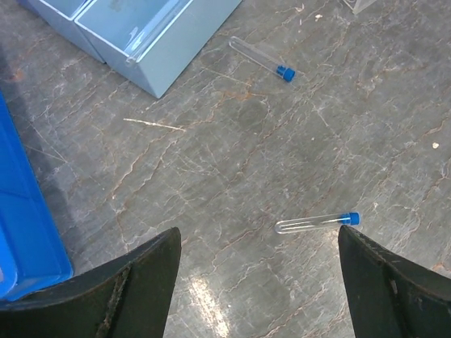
The blue bin at (35, 263) stays where it is. Does the light-blue box at (151, 48) need to be moved left or right to reach it? -> left
Will the fingertips go beyond the blue bin at (35, 263) if the gripper is pushed forward 0.079 m? -> yes
